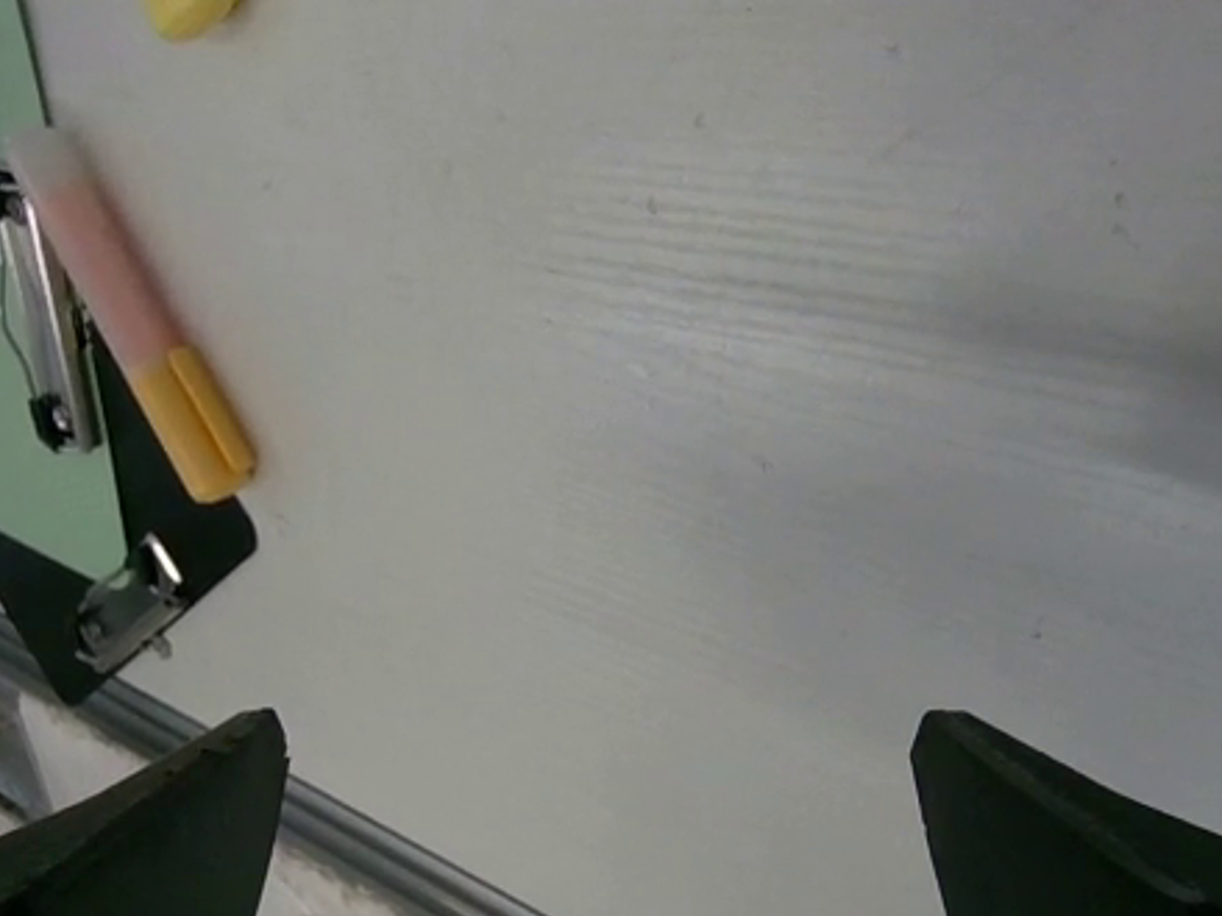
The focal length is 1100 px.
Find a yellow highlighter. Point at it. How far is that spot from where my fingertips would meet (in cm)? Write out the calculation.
Where the fingertips would meet: pixel (594, 742), depth ≈ 14.9 cm
Yellow highlighter: pixel (179, 393), depth ≈ 32.3 cm
Ahead = object depth − fingertip depth = 32.3 − 14.9 = 17.4 cm
Right of the fingertips ≈ -12.5 cm
Down from the fingertips ≈ -7.5 cm
Straight-line distance = √(ahead² + right² + down²) = √(17.4² + (-12.5)² + (-7.5)²) = 22.7 cm
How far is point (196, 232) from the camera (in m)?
0.306
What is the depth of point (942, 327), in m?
0.196
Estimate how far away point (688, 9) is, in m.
0.198
